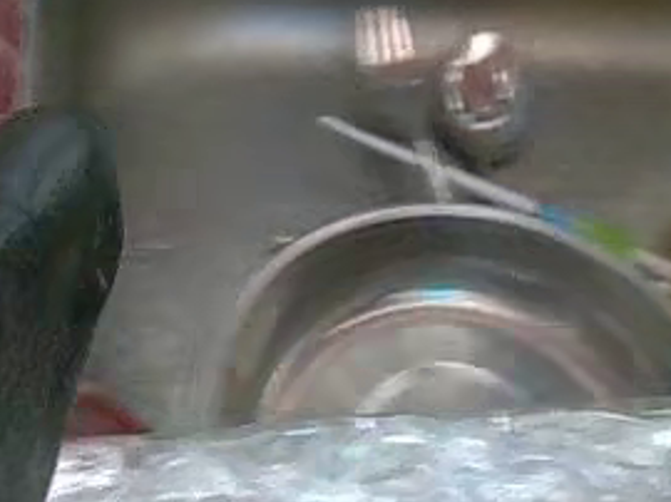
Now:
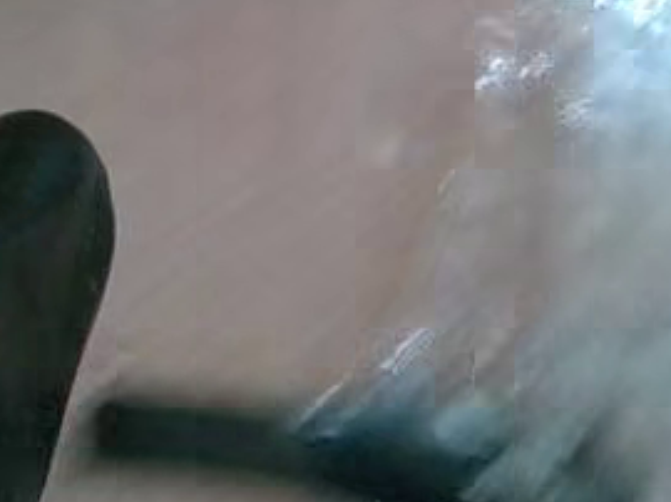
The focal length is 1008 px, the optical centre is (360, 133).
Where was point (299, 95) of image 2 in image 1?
out of view
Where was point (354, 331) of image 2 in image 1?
out of view
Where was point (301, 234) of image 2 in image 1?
out of view
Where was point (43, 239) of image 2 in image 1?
on the gripper
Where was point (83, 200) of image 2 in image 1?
on the gripper
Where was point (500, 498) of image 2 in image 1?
out of view
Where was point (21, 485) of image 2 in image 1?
on the gripper
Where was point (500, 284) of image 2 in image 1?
out of view
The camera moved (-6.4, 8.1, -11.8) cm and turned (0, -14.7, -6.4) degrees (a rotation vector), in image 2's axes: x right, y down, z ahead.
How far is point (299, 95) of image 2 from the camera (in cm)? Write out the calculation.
Same point in image 1: out of view, so can't triangulate
Depth: about 19.8 cm
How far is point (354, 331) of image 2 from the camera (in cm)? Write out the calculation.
Same point in image 1: out of view, so can't triangulate
Depth: about 15.4 cm
